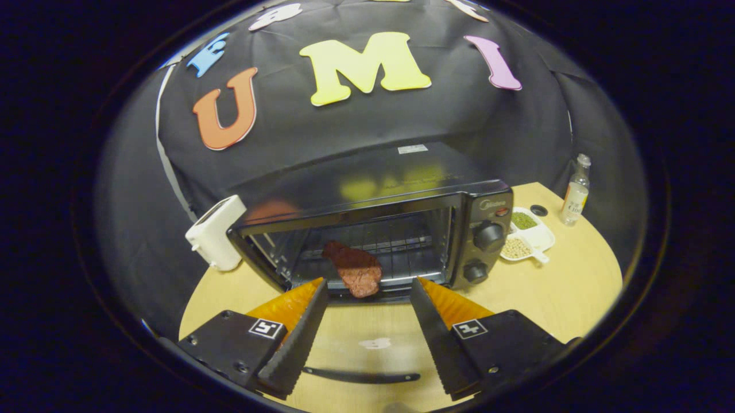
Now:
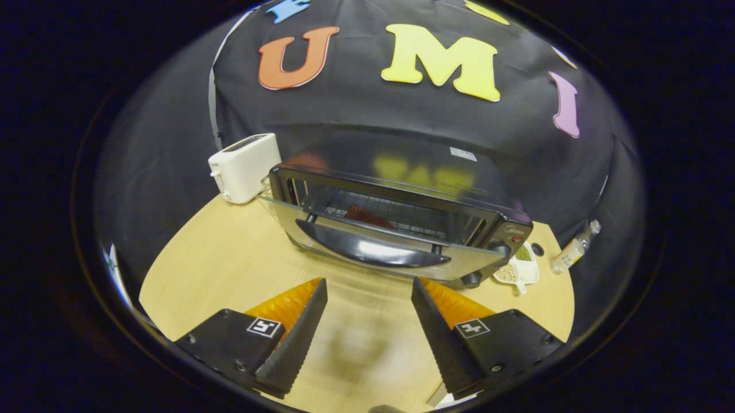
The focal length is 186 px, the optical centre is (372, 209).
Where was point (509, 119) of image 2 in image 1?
[448, 98]
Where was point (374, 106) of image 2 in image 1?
[316, 136]
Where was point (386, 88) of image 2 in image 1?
[321, 113]
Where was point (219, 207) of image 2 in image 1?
[213, 277]
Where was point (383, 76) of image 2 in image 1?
[314, 102]
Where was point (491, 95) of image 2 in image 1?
[422, 82]
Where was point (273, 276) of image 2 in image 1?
hidden
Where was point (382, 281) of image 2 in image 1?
[389, 305]
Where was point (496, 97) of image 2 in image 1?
[427, 82]
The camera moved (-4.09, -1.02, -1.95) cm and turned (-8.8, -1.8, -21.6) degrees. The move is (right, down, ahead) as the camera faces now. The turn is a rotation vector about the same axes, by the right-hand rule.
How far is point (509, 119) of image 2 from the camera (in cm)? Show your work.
Match in image 1: (448, 98)
Lens distortion: too large to triangulate
Estimated depth ≈ 37.7 cm
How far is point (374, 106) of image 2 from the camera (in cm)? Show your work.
Match in image 1: (316, 136)
Lens distortion: too large to triangulate
Estimated depth ≈ 47.0 cm
